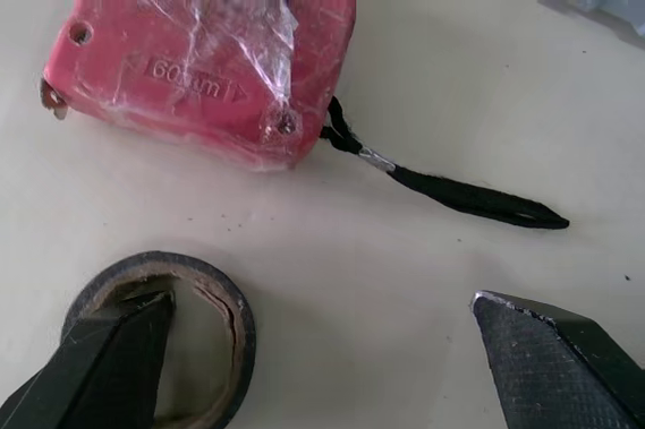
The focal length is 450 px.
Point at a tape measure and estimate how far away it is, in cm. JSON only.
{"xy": [197, 68], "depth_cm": 9.6}
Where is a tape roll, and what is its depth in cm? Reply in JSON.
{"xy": [242, 342], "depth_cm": 10.1}
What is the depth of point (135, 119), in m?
0.10
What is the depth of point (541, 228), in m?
0.11
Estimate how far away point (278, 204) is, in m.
0.11
